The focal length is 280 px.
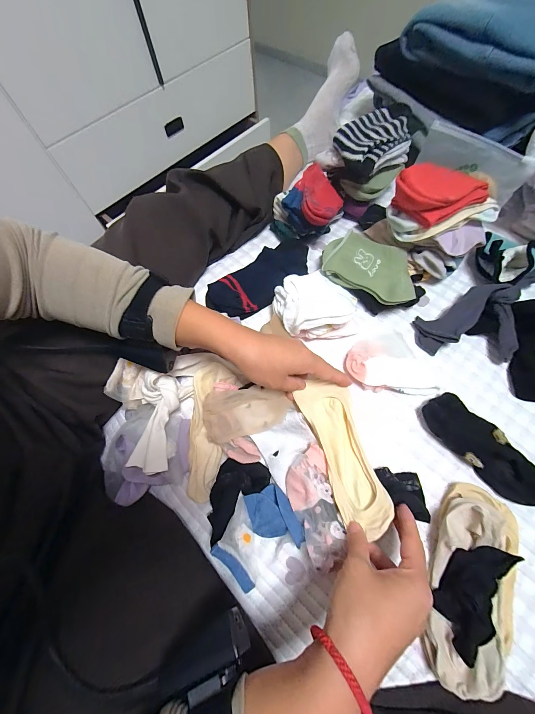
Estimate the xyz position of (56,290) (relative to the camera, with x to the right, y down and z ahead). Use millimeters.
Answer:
(-201, -64, 263)

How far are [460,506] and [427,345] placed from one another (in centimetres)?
20.2

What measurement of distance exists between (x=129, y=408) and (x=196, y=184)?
35.5cm

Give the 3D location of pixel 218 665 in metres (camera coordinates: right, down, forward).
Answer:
(-0.038, 0.237, 0.226)

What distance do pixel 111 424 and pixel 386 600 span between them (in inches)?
15.10

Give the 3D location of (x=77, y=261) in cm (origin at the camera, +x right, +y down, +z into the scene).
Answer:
(-18.0, -9.1, 26.1)

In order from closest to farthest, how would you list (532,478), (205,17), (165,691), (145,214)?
1. (165,691)
2. (532,478)
3. (145,214)
4. (205,17)

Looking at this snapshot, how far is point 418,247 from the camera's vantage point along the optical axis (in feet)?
1.427

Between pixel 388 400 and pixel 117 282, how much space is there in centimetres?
35.4

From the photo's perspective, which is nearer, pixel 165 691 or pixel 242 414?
pixel 165 691

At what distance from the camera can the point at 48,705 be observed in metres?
0.227

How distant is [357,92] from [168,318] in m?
0.806

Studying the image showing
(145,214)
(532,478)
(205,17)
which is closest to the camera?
(532,478)

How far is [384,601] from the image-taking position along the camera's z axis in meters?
0.224

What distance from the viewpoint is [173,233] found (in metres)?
0.434

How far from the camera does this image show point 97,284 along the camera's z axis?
0.263 m

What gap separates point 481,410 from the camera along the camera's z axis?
0.378 m

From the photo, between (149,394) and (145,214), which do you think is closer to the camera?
(149,394)

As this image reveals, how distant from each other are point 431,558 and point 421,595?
11.1 cm

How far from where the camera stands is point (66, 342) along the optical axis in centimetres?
34.2

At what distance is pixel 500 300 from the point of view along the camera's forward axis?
40.6cm

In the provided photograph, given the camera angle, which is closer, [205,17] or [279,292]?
[279,292]

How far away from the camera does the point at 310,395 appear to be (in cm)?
36.3
